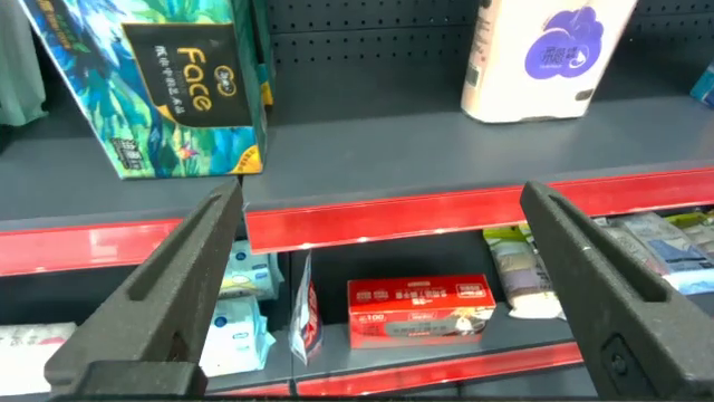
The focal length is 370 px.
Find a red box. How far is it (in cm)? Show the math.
Location: (422, 313)
Opposite edges: (348, 314), (495, 306)
Apparent size = sqrt((495 - 348)**2 + (314 - 306)**2) = 147 px
Actual size ~ 23.9 cm
Distance from the camera = focal length * actual size / apparent size = 370 * 23.9 / 147 = 60.2 cm
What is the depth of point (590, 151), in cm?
39.2
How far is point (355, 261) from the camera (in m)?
0.811
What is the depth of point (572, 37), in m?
0.372
